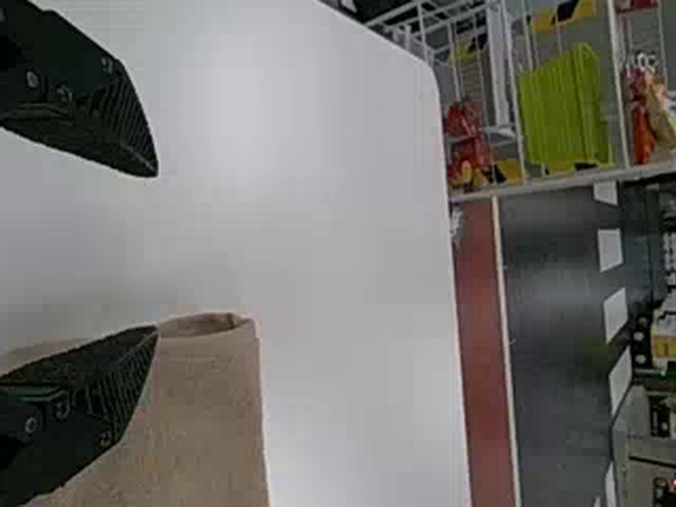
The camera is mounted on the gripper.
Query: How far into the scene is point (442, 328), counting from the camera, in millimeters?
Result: I'd estimate 607 millimeters.
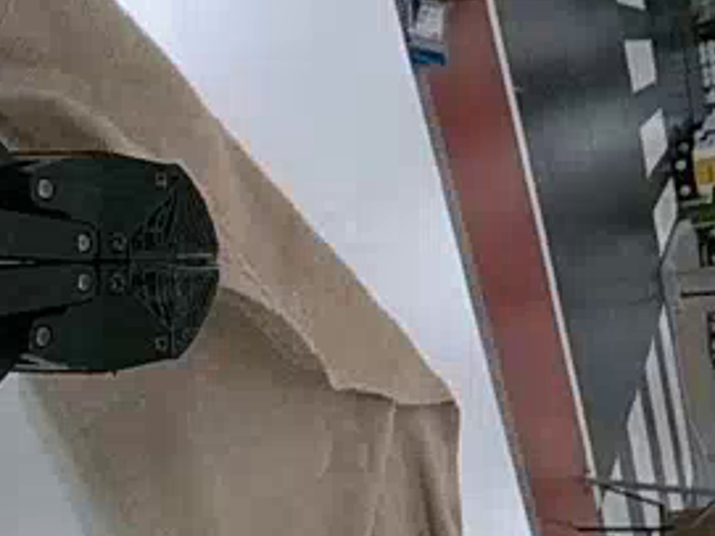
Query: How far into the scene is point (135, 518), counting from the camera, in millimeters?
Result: I'd estimate 299 millimeters.
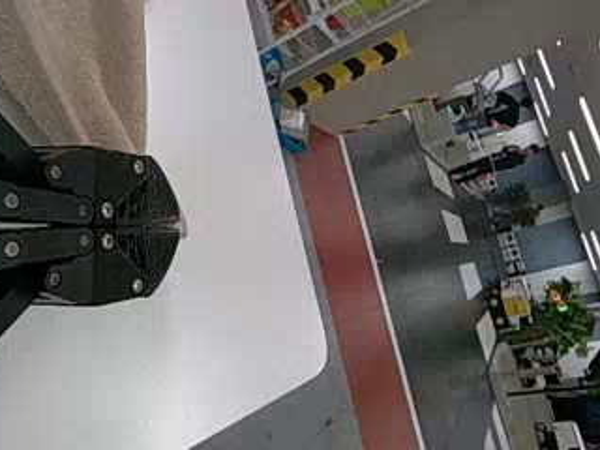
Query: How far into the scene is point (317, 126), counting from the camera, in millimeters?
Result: I'd estimate 2898 millimeters.
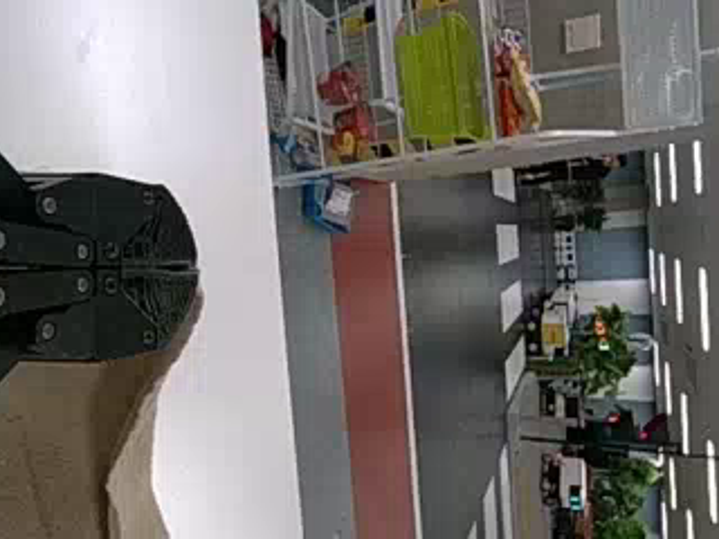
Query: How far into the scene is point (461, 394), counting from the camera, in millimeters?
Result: I'd estimate 4519 millimeters.
